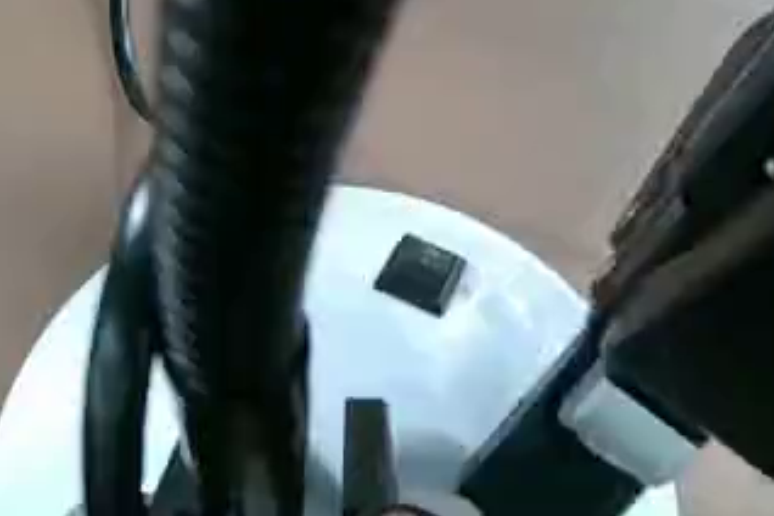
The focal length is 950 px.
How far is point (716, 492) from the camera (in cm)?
20.8
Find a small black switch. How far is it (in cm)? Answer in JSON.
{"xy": [422, 273], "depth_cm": 21.8}
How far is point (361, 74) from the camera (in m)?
0.052
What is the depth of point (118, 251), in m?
0.080
